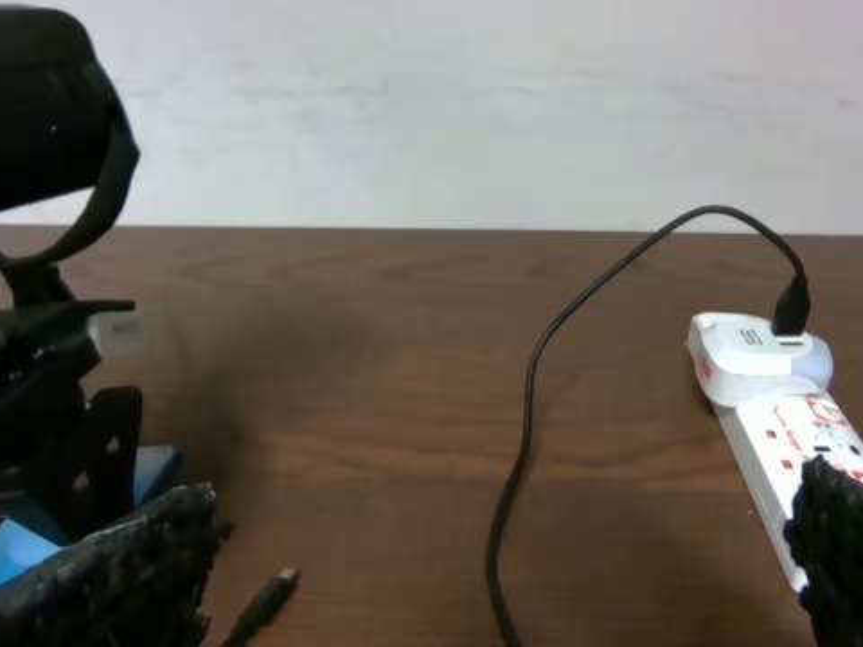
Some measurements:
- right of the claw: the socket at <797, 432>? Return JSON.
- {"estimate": true}
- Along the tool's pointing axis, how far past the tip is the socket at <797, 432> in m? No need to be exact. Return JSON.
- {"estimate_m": 0.18}
